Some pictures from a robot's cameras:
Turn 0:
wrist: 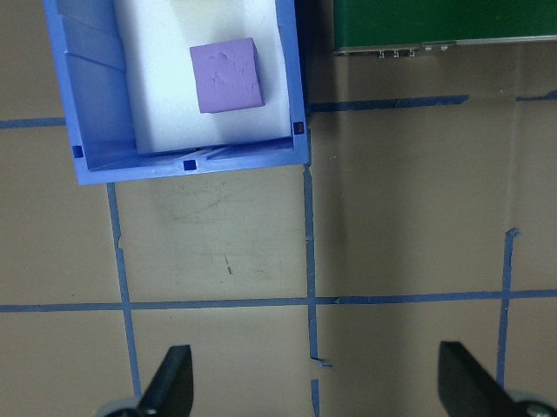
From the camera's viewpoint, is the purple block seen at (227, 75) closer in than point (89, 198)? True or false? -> true
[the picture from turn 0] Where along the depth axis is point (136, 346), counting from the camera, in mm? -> 543mm
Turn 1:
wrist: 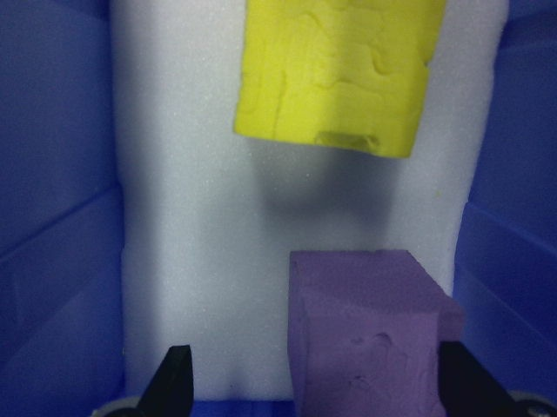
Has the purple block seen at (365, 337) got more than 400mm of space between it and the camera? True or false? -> false
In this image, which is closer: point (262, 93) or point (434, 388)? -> point (262, 93)
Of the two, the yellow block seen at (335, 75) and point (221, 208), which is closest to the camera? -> the yellow block seen at (335, 75)
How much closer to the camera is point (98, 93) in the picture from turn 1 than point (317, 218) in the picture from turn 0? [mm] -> 323mm
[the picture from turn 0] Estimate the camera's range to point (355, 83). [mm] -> 452mm
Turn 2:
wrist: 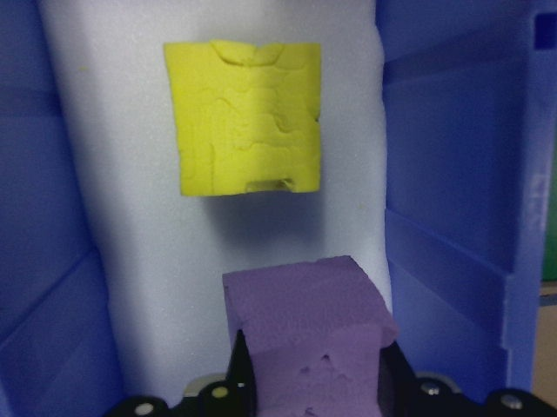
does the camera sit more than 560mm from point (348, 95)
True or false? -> false
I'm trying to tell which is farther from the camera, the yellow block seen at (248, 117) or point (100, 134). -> point (100, 134)
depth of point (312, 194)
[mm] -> 234mm
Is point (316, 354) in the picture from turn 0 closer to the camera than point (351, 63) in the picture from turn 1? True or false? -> false
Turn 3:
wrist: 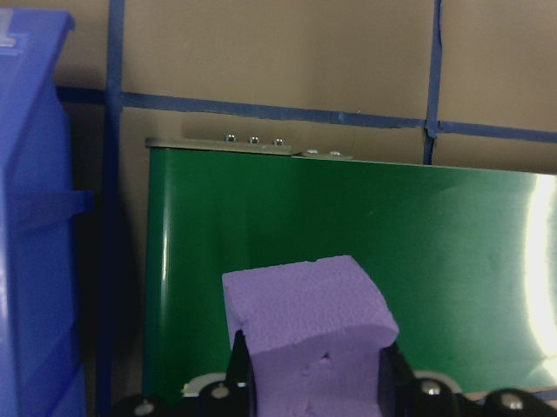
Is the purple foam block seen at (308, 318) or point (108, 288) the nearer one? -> the purple foam block seen at (308, 318)
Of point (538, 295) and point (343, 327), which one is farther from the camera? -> point (538, 295)
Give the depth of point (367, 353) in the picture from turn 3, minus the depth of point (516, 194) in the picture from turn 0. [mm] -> -327mm
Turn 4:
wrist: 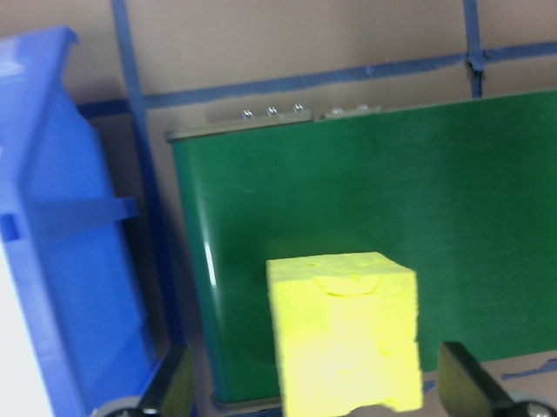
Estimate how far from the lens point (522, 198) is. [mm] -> 260mm
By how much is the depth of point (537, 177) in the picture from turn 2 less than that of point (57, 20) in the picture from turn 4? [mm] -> 191mm
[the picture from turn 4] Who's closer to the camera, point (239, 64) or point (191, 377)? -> point (191, 377)
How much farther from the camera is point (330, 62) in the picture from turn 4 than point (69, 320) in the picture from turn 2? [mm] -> 137mm
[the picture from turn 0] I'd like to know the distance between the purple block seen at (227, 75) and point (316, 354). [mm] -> 366mm
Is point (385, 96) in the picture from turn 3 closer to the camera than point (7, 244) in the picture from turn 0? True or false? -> true
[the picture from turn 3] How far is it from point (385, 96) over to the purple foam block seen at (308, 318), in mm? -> 219mm
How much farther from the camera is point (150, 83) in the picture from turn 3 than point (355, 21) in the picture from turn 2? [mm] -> 60mm
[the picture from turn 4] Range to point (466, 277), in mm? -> 261mm
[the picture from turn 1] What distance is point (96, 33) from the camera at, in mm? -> 161mm
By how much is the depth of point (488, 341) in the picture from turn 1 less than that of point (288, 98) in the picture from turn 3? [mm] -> 115mm
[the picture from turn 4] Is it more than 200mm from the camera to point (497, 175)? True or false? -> true
